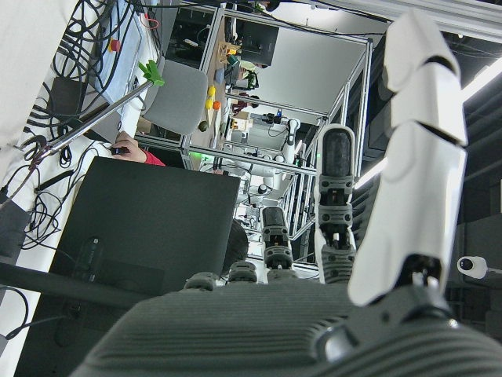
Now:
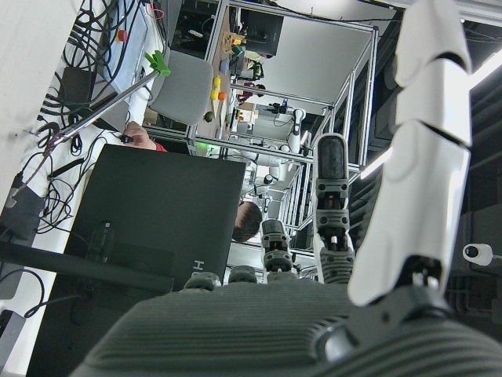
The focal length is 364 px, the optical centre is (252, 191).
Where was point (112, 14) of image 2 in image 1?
[105, 24]
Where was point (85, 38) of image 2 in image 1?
[76, 48]
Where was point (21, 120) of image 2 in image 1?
[6, 133]
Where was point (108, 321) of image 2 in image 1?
[95, 343]
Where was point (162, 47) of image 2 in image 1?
[156, 57]
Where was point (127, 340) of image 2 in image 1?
on the gripper
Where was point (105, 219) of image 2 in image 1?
[93, 235]
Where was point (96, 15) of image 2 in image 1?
[87, 24]
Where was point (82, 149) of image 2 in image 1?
[72, 161]
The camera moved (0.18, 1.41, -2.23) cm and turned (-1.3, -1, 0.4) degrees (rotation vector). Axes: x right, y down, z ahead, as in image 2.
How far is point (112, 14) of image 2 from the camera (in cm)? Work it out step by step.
In image 1: (105, 24)
Lens distortion: small
With the camera's turn undone = (105, 24) rotated by (1.3, 1, -0.4) degrees = (110, 16)
Disparity in x = 110 − 112 = -2 px, too small to triangulate
Depth ≈ 88.0 cm
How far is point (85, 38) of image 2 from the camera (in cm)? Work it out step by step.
In image 1: (76, 48)
Lens distortion: small
With the camera's turn undone = (76, 48) rotated by (1.3, 1, -0.4) degrees = (81, 41)
Disparity in x = 81 − 85 = -4 px, too small to triangulate
Depth ≈ 80.4 cm
